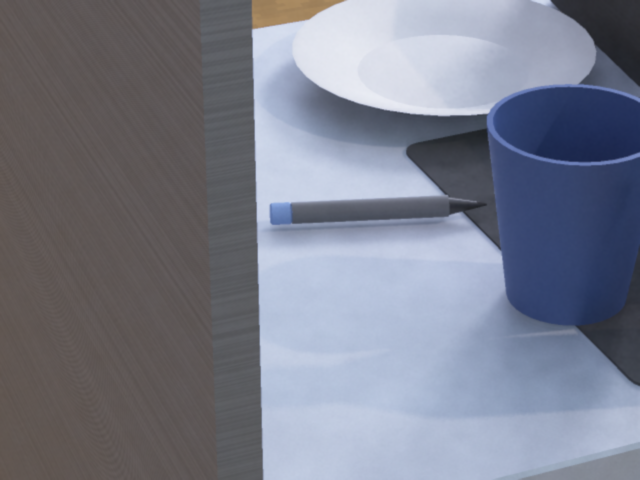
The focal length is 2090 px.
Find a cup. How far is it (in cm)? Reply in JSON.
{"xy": [565, 204], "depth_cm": 99.7}
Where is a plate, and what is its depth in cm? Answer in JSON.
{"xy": [441, 52], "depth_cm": 131.2}
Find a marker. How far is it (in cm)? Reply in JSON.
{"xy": [368, 209], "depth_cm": 112.7}
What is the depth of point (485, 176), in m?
1.178
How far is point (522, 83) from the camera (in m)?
1.273
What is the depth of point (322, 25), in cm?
131.7
